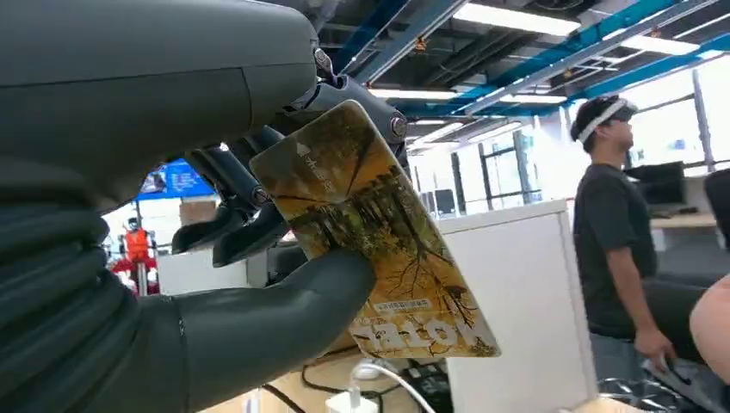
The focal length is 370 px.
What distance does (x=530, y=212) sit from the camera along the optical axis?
382 mm

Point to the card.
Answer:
(370, 232)
